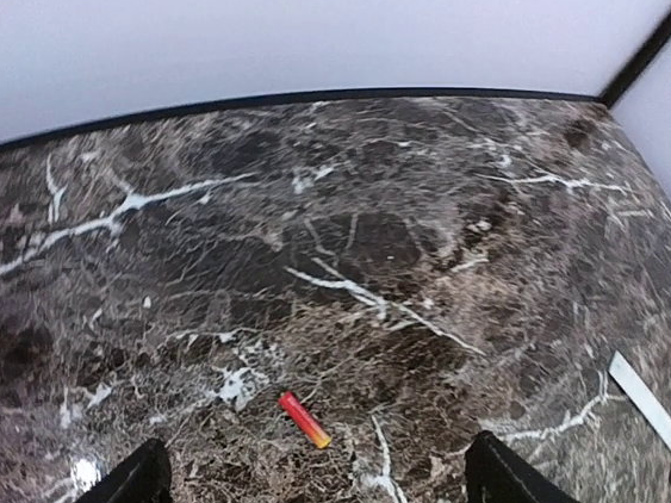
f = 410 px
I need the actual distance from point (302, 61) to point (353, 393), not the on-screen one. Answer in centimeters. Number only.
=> 30.9
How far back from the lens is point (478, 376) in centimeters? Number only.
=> 29.9
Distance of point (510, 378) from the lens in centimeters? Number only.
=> 30.5
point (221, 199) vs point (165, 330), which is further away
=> point (221, 199)
